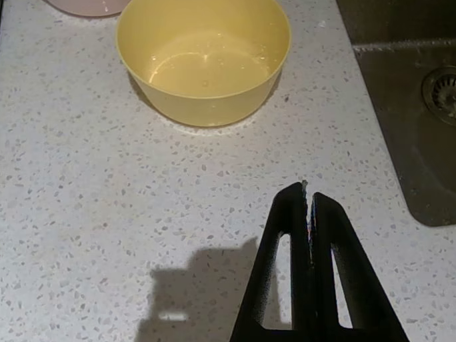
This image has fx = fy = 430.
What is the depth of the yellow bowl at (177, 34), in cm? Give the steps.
True size ≈ 12.2 cm
Edges: (125, 8), (274, 83)
Size in the image = √((274 - 125)² + (83 - 8)²) = 167 px
Depth = focal length × true size / size in the image = 430 × 12.2 / 167 = 31.4 cm
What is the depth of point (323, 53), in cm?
34.9
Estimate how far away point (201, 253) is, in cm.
27.4
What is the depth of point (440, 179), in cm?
55.9
